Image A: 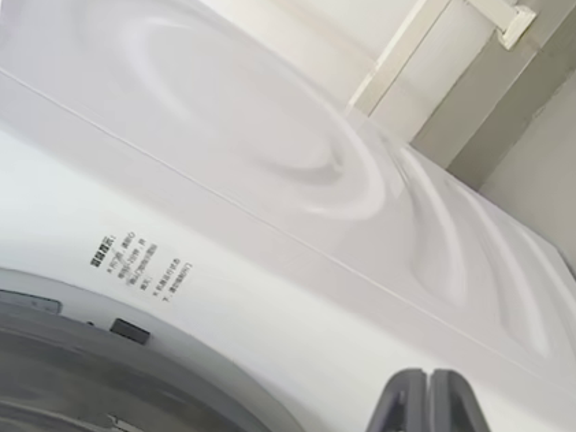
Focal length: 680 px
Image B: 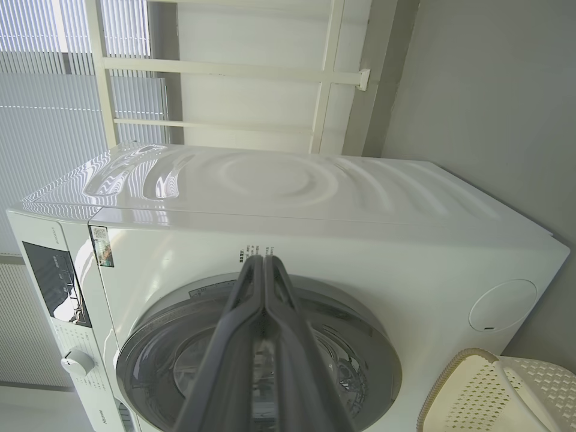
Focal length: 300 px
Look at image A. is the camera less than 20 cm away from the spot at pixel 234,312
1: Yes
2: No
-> 2
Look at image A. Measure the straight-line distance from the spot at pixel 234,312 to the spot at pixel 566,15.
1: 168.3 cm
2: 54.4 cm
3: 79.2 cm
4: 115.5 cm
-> 3
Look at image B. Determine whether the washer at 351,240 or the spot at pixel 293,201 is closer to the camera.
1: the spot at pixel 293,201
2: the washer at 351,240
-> 2
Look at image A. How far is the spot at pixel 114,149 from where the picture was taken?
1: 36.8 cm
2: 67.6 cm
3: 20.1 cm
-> 1
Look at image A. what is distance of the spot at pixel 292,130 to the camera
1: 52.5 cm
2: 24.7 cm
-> 1
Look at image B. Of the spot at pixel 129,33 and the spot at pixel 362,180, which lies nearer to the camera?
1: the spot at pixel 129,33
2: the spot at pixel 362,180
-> 2
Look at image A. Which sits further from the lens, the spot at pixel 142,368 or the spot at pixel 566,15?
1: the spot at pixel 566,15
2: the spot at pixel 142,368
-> 1
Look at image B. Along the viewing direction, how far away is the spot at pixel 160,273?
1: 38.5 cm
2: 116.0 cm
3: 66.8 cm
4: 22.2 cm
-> 1
